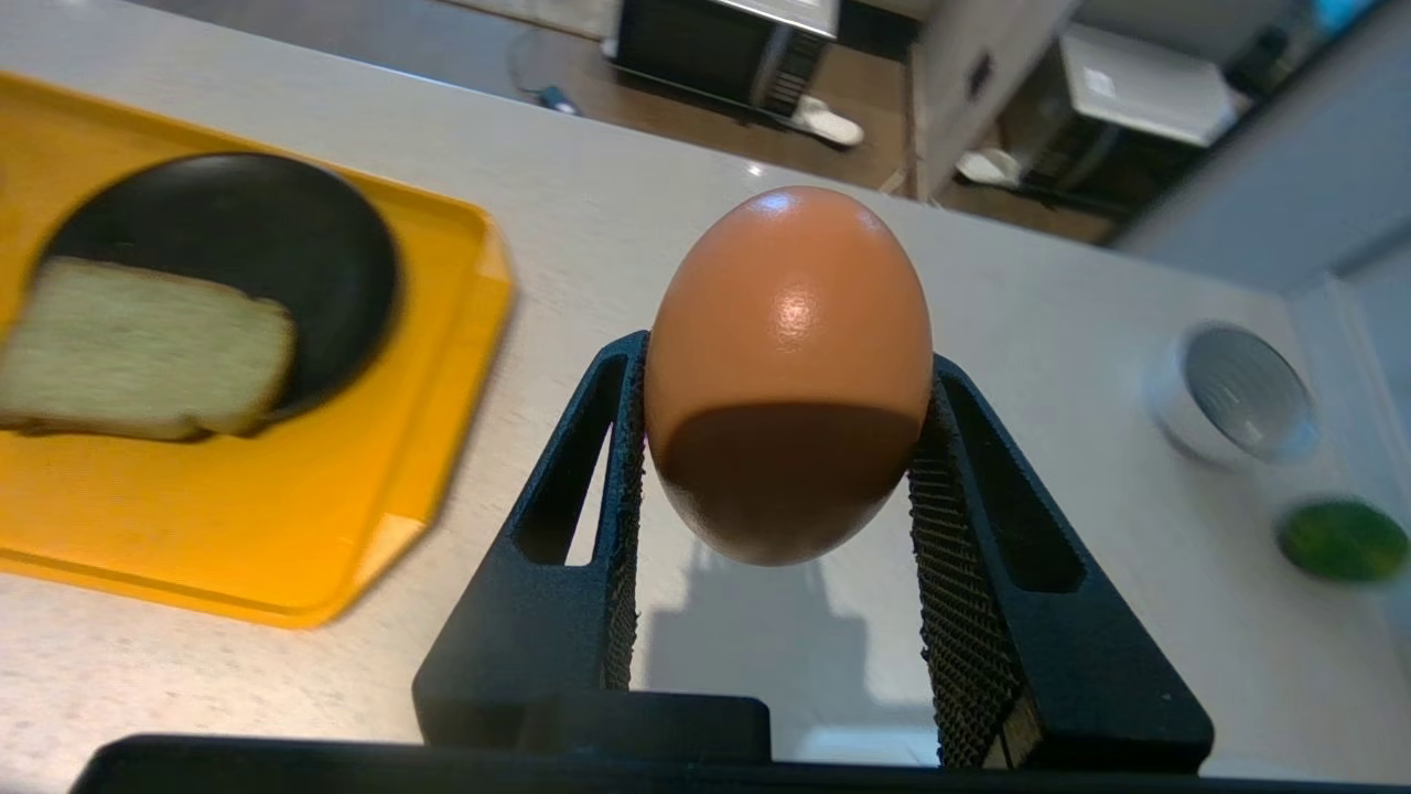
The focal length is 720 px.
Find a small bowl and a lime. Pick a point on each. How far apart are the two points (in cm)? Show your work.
Small bowl: pixel (1245, 393), depth ~ 50.8 cm
Lime: pixel (1342, 542), depth ~ 46.2 cm
Gap across the image ~ 10.2 cm
Depth gap = 50.8 - 46.2 = 4.6 cm
Distance = sqrt(gap across the image**2 + depth gap**2) = sqrt(10.2**2 + 4.6**2) = 11.2 cm
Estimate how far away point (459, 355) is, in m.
0.437
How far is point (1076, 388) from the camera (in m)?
0.554
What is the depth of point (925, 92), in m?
1.836
